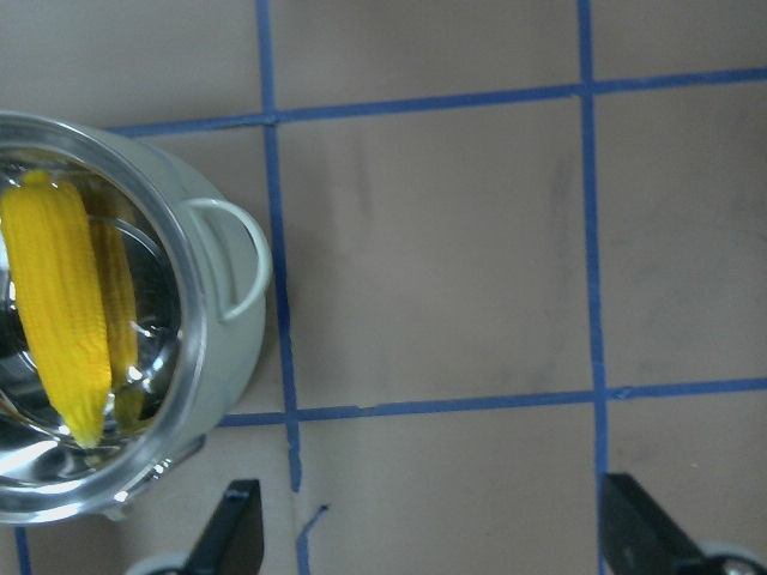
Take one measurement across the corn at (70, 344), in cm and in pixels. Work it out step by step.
Actual span ~ 18.7 cm
Edges: (33, 172), (92, 446)
Apparent span = sqrt((92 - 33)**2 + (446 - 172)**2) = 280 px
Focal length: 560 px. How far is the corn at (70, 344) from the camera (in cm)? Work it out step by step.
Distance = focal length * actual span / apparent span = 560 * 18.7 / 280 = 37.4 cm
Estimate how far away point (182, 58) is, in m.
0.43
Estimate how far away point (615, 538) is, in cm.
13.5
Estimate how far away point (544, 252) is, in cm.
42.8
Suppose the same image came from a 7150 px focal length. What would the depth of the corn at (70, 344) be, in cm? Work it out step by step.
Distance = focal length * actual span / apparent span = 7150 * 18.7 / 280 = 477.5 cm
